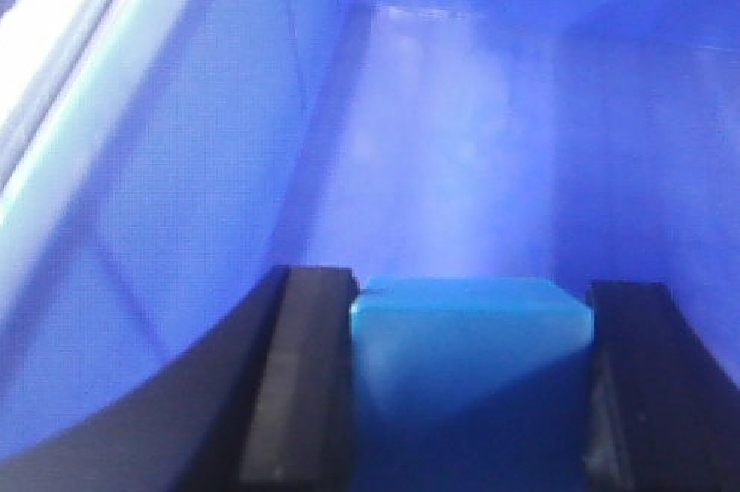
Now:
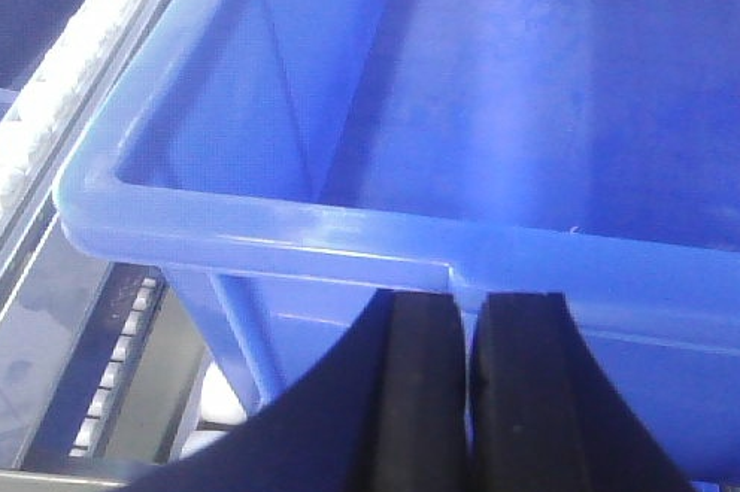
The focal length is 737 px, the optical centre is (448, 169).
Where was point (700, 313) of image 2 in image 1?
out of view
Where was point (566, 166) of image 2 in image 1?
hidden
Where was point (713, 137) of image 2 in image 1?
[696, 308]
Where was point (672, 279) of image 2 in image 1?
out of view
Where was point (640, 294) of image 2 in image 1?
out of view
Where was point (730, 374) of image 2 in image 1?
out of view
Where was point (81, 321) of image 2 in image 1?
out of view
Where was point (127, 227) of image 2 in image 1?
out of view
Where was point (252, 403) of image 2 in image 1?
out of view
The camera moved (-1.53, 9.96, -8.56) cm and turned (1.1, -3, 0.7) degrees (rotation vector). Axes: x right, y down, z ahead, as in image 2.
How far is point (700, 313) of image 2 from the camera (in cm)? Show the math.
In image 1: out of view, so can't triangulate
Depth by eye: about 19.3 cm
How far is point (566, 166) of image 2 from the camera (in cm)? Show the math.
In image 1: hidden, so can't triangulate
Depth by eye: about 44.8 cm
